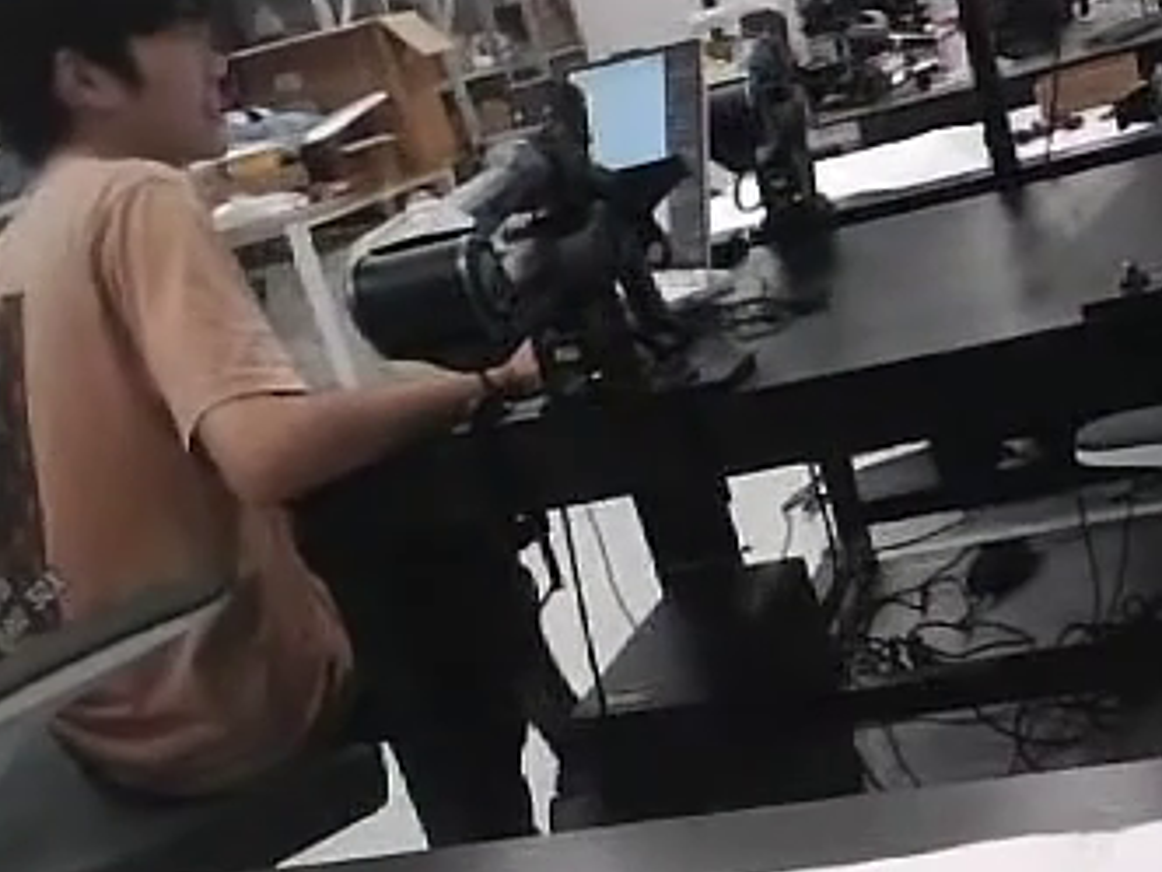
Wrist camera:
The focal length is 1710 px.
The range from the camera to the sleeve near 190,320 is 60.5 in.
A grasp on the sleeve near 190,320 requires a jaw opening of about 4.5 in.
